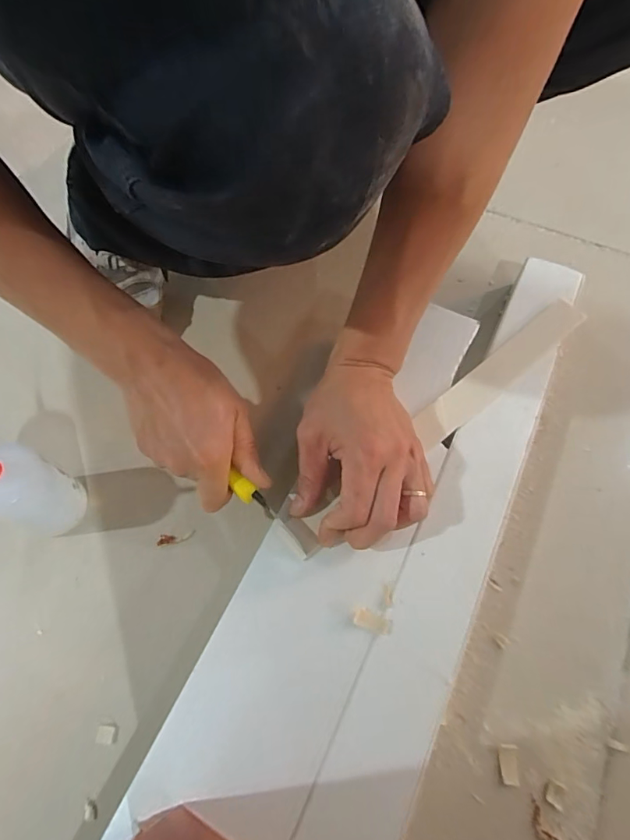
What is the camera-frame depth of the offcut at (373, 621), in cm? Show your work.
Opposite edges: (353, 614), (389, 627)
Actual span parallel to the image plane ≈ 2.7 cm
Apparent span = sqrt((389 - 353)^2 + (627 - 614)^2) = 38 px
Focal length ≈ 450 px
Distance = focal length * actual span / apparent span = 450 * 2.7 / 38 = 32.0 cm
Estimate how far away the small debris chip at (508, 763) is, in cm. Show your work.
Opposite edges: (507, 744), (509, 787)
Actual span parallel to the image plane ≈ 2.9 cm
Apparent span = sqrt((509 - 507)^2 + (787 - 744)^2) = 43 px
Distance = focal length * actual span / apparent span = 450 * 2.9 / 43 = 30.3 cm
